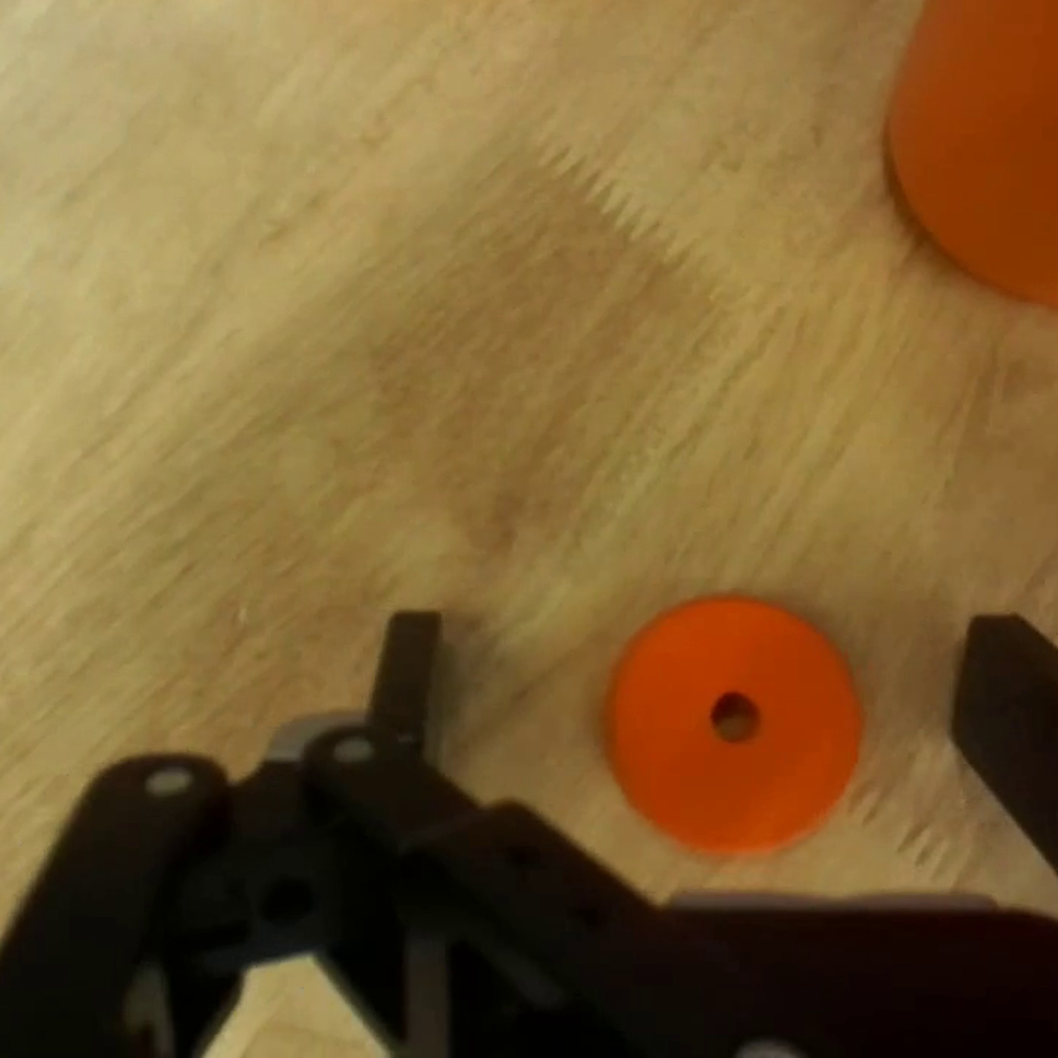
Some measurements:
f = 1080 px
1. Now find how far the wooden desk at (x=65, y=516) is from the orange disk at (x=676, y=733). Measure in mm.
100 millimetres
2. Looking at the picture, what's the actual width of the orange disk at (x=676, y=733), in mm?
37 millimetres
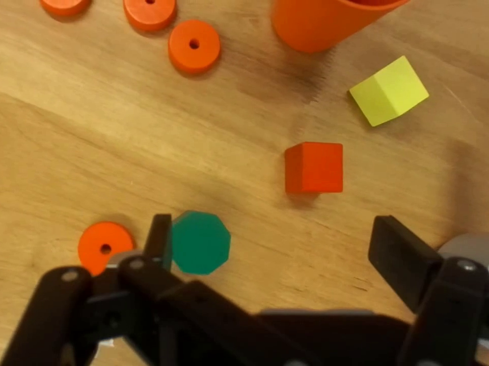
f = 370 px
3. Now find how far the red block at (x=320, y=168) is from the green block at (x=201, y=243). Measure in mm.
91 millimetres
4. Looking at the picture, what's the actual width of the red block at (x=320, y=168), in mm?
40 millimetres
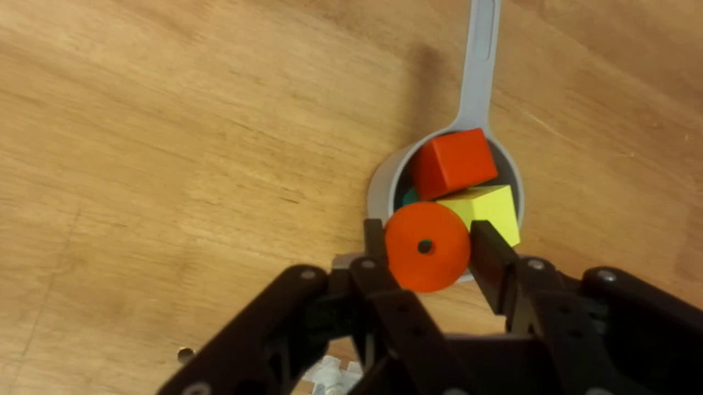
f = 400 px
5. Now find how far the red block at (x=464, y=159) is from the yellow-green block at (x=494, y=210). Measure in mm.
35 millimetres
